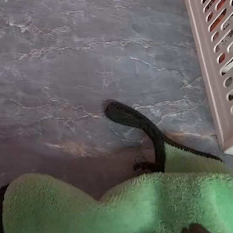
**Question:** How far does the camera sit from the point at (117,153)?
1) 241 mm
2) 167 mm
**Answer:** 1) 241 mm

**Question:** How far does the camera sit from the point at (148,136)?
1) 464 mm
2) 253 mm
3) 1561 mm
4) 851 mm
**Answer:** 2) 253 mm

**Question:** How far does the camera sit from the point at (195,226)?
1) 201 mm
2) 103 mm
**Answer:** 2) 103 mm

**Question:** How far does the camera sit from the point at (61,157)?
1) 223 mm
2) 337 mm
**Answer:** 1) 223 mm

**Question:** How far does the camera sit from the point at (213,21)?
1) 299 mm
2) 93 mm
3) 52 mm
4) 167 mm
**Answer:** 1) 299 mm

